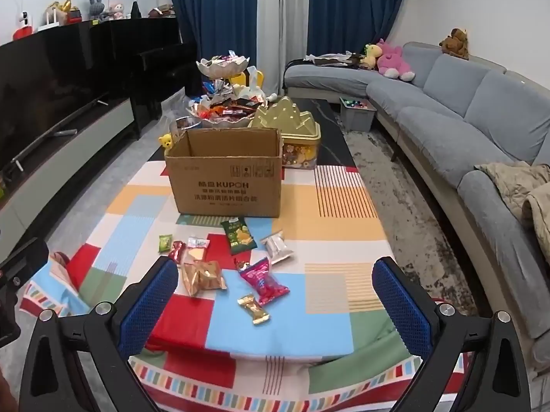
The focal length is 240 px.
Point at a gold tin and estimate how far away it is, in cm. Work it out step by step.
Position in the image: (300, 130)
Opposite edges: (268, 107), (316, 161)
Span in pixels = √((316 - 268)² + (161 - 107)²) = 72 px
True span ≈ 20.0 cm
Distance from the camera = focal length · true span / span in pixels = 240 · 20.0 / 72 = 66.7 cm
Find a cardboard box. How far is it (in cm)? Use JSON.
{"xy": [227, 170], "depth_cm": 45.0}
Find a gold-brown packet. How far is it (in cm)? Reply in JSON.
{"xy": [249, 303], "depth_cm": 35.5}
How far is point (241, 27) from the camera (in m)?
2.265
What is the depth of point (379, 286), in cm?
9.9
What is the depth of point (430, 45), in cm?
183.9
